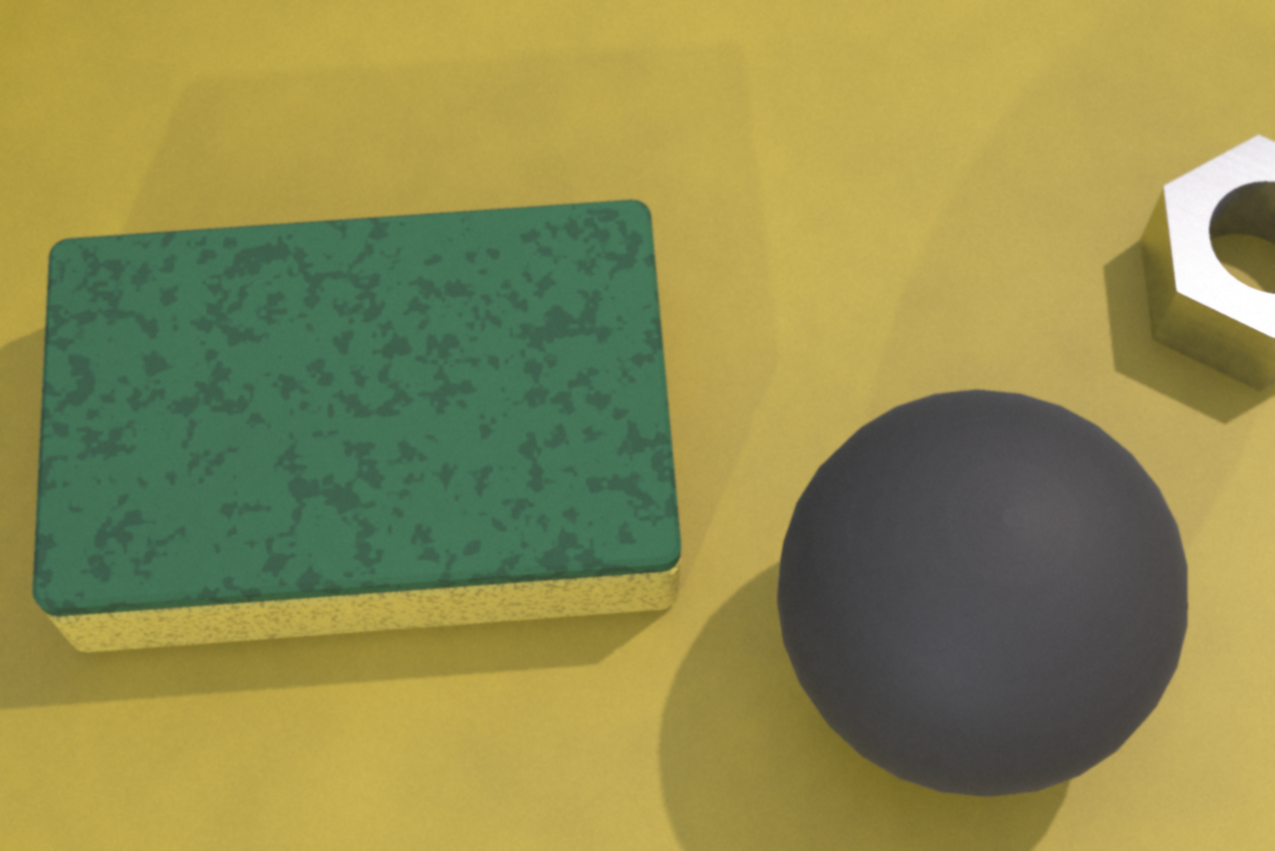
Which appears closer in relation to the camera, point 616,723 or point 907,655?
point 907,655

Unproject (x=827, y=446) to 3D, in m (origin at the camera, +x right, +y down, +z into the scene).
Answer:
(0.036, 0.004, 0.379)

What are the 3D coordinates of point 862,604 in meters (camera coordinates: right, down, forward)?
(0.034, 0.027, 0.307)

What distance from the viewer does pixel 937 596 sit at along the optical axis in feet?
0.985

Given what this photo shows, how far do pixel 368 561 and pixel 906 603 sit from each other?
0.095 meters

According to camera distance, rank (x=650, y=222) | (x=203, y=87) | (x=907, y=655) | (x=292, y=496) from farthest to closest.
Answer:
(x=203, y=87)
(x=650, y=222)
(x=292, y=496)
(x=907, y=655)

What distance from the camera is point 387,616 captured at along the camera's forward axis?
1.166 feet

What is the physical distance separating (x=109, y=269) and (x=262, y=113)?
0.198ft

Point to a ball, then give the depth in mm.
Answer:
(983, 593), 299 mm

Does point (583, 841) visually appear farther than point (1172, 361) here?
No

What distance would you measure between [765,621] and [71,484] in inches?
4.92

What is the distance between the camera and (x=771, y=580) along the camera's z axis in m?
0.368

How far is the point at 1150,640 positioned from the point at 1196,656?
0.059 m

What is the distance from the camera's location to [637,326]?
0.359m

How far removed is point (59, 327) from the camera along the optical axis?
1.180 ft

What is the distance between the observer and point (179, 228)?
0.399 metres

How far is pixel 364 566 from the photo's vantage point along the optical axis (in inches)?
13.42

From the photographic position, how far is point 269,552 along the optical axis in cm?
34.2
